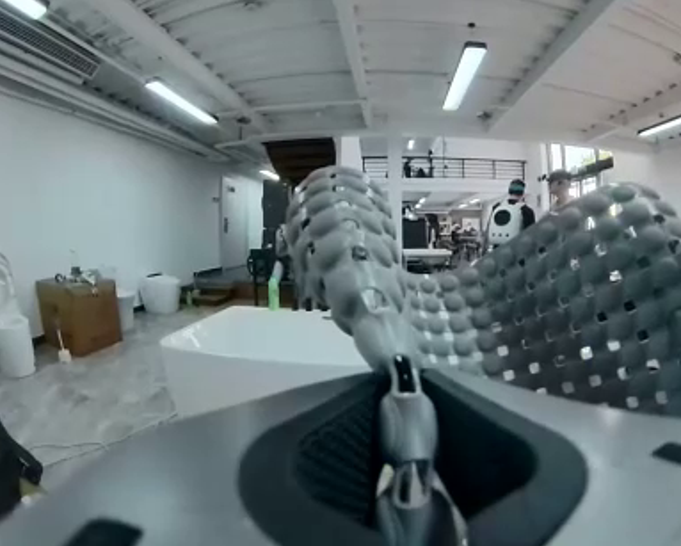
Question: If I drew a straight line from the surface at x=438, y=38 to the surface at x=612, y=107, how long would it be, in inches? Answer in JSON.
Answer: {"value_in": 113.7}

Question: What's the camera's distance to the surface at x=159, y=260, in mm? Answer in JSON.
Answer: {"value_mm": 4045}

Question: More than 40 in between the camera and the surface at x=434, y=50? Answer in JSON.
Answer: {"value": true}

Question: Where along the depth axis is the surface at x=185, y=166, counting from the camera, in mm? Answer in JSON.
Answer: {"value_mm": 4364}

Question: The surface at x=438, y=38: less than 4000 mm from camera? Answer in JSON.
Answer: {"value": true}

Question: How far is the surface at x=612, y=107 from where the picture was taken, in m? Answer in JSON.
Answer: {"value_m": 2.027}

